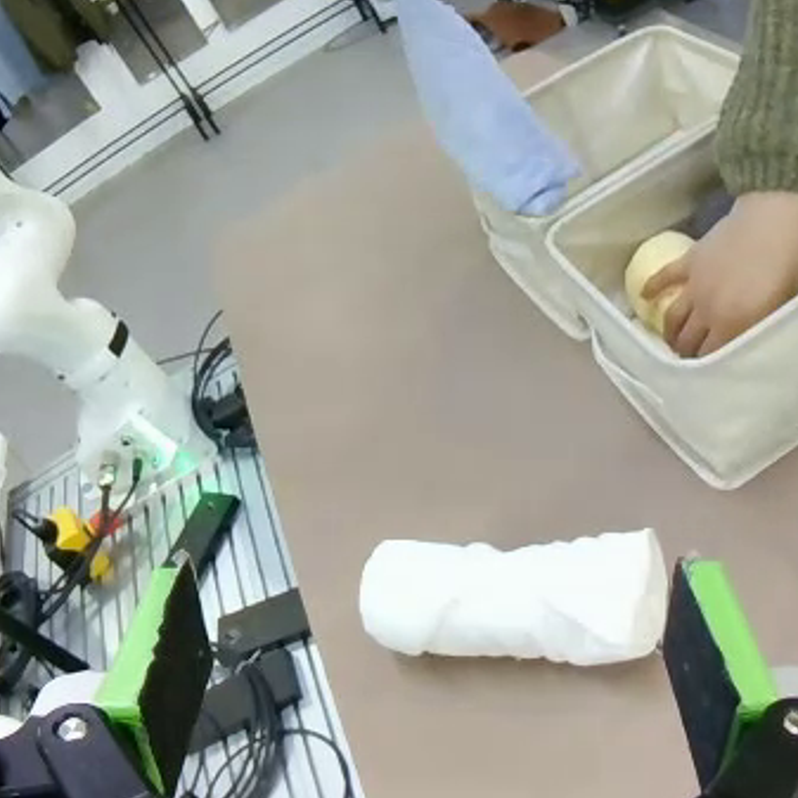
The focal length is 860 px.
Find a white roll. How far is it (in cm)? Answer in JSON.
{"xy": [588, 600], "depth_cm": 51.6}
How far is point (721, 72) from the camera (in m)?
0.79
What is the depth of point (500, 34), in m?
3.53
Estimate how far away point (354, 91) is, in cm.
377.3
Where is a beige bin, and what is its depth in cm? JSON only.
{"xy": [739, 406], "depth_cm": 56.2}
